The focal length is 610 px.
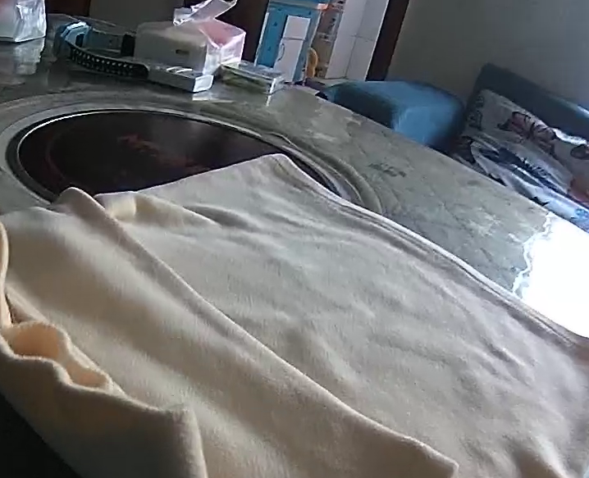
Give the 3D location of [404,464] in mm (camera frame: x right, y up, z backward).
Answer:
(35, -66, -174)

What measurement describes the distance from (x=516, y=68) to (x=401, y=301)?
6.576ft

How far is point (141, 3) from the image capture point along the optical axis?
2601mm

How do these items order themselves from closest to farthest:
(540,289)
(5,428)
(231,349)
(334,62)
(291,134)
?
(5,428), (231,349), (540,289), (291,134), (334,62)

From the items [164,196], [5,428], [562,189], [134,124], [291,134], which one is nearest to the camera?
[5,428]

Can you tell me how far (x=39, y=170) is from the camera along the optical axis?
14.36 inches

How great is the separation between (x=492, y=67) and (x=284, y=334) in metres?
2.013

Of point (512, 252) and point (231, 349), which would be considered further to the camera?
point (512, 252)

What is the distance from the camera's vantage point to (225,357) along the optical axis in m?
0.212

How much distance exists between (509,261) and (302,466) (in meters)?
0.309

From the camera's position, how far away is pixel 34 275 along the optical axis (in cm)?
22.8

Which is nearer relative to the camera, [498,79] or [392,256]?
[392,256]

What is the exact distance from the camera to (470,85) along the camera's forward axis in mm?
2142

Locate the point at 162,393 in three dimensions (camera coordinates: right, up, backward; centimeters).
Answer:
(-4.4, -5.1, -19.4)

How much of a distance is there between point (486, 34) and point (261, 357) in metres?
2.154

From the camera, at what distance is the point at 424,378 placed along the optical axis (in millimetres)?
258

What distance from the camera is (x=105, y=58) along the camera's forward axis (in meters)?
0.586

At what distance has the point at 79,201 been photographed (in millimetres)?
272

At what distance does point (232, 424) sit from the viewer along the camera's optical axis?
190 millimetres

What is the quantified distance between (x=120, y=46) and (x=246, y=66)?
149 mm

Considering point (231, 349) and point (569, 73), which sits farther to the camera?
point (569, 73)

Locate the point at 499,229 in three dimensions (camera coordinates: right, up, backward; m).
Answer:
(0.173, 0.014, -0.497)

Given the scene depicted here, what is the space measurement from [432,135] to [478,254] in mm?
1447
